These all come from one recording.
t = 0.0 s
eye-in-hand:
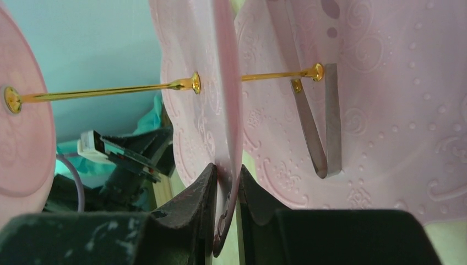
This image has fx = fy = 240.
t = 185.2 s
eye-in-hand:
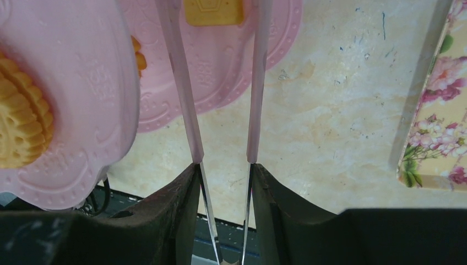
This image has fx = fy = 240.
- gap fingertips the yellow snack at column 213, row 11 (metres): 0.093
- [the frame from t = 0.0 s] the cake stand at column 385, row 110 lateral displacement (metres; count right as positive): 0.105
